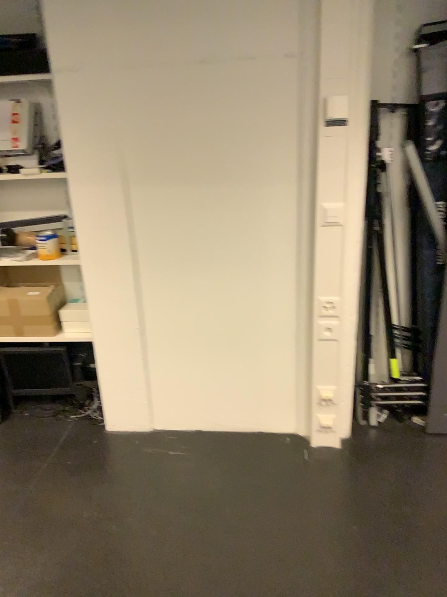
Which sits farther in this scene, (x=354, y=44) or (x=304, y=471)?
(x=304, y=471)

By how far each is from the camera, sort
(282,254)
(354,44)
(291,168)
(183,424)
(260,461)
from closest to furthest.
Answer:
(354,44), (291,168), (282,254), (260,461), (183,424)

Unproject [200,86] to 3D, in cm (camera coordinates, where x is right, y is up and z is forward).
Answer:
(-9, 79, 190)

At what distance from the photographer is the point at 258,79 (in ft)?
6.13

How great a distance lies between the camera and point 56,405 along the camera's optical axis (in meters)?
2.71

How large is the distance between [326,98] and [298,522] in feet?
5.26

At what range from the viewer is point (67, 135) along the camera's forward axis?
6.61 ft

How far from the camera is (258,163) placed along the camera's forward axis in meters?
1.98

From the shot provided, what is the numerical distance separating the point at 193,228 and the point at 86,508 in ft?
4.03

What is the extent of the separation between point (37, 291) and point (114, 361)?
0.55 m

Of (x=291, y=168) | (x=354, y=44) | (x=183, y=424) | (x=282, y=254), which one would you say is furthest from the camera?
(x=183, y=424)

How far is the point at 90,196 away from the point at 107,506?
128cm

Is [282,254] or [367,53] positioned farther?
[282,254]

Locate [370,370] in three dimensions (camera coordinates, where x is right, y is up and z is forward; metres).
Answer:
(0.77, -0.41, 2.58)

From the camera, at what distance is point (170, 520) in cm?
193

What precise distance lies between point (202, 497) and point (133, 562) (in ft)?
1.27

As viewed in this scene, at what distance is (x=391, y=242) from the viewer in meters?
2.35

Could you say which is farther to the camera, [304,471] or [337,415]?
[337,415]

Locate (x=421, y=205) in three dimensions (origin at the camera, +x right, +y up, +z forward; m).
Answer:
(0.87, 0.38, 2.17)

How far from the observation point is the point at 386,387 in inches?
102

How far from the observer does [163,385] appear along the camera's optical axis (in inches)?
94.4

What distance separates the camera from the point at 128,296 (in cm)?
223

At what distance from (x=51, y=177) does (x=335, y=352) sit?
1.50 meters
